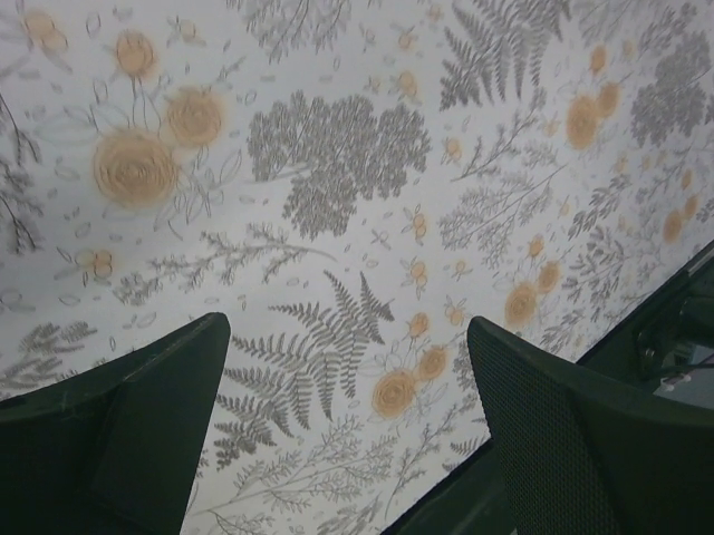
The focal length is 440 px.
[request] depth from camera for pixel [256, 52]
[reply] about 24.0 centimeters
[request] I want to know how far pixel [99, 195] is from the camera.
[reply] about 21.7 centimeters
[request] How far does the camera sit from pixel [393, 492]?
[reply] about 36.2 centimeters
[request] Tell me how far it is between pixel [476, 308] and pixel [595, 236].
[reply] about 16.5 centimeters
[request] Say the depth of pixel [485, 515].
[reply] about 43.4 centimeters
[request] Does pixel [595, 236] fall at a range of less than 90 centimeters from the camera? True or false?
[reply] true
